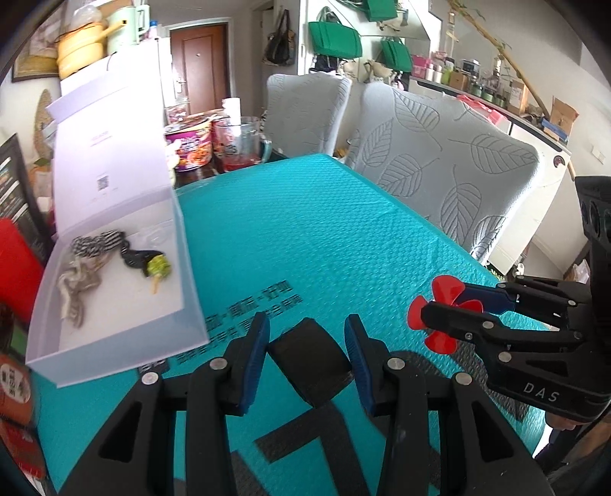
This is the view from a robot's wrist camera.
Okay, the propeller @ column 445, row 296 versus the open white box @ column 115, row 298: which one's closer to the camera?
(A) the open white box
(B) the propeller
B
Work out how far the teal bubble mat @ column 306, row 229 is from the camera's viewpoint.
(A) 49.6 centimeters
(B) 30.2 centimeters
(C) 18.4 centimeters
B
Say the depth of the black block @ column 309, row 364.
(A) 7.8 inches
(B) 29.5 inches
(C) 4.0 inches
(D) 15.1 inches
C
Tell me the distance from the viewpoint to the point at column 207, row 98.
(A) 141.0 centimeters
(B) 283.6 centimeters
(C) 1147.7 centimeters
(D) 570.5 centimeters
B
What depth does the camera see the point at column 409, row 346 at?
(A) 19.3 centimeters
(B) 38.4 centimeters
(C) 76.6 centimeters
A
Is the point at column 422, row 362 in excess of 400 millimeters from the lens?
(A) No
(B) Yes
A
